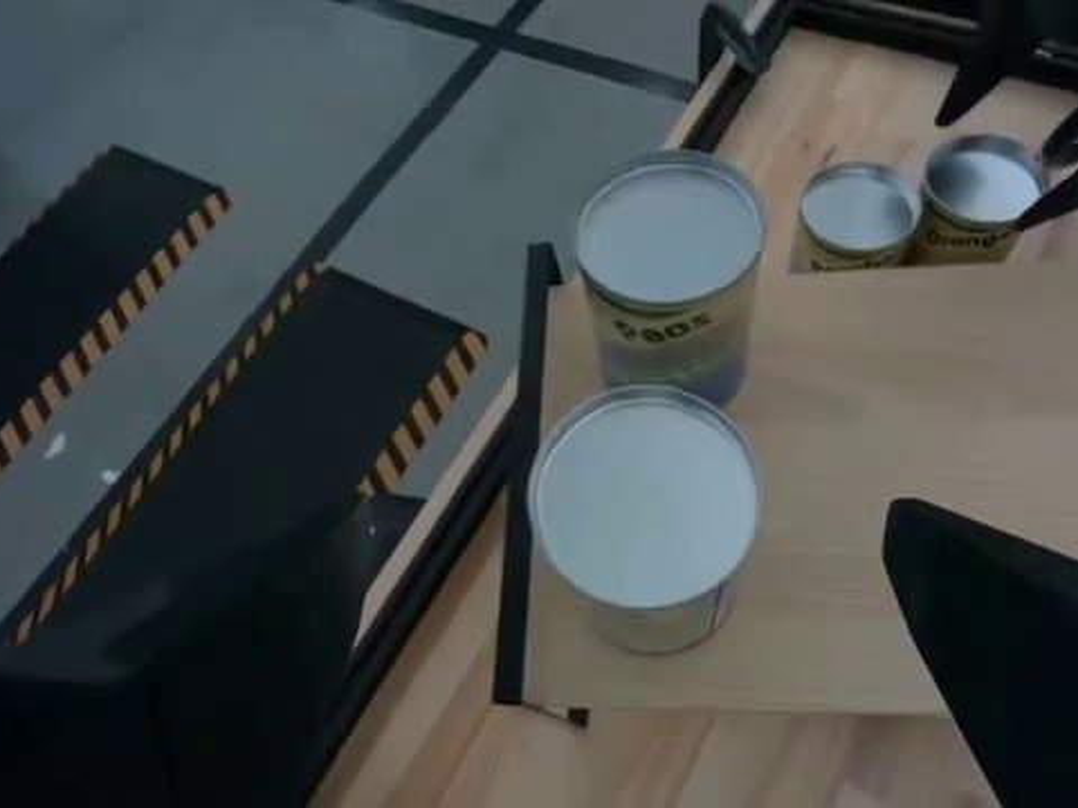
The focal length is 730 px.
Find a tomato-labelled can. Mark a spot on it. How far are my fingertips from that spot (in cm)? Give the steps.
Where the fingertips would meet: at (647, 537), depth ≈ 11.0 cm
Tomato-labelled can: at (861, 209), depth ≈ 42.9 cm
Forward = object depth − fingertip depth = 42.9 − 11.0 = 31.9 cm
Right of the fingertips ≈ 15.7 cm
Down from the fingertips ≈ -13.8 cm
Total distance = √(forward² + right² + down²) = √(31.9² + 15.7² + (-13.8)²) = 38.1 cm
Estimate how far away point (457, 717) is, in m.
0.42
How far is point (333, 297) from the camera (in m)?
1.65
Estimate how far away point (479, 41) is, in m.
2.00
